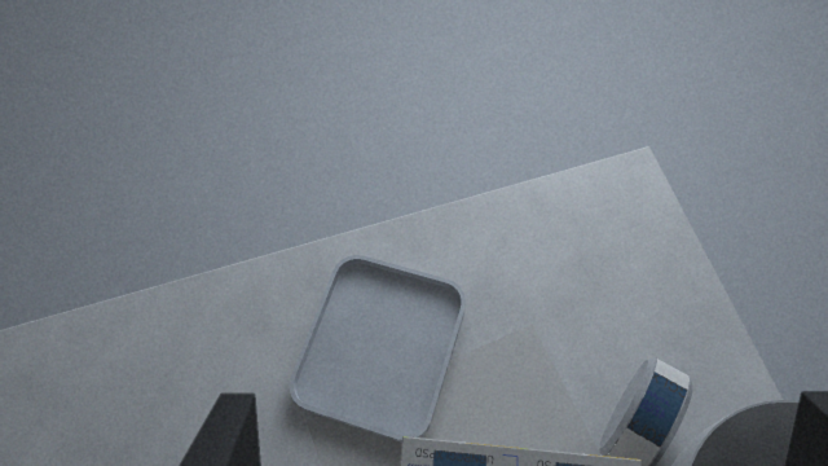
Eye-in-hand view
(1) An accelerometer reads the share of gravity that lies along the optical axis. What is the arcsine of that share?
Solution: 65 degrees.
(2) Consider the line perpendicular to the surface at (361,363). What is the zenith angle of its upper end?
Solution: 0 degrees.
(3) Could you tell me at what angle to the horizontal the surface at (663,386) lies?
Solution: 20 degrees.
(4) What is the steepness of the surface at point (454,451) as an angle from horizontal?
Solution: 0 degrees.
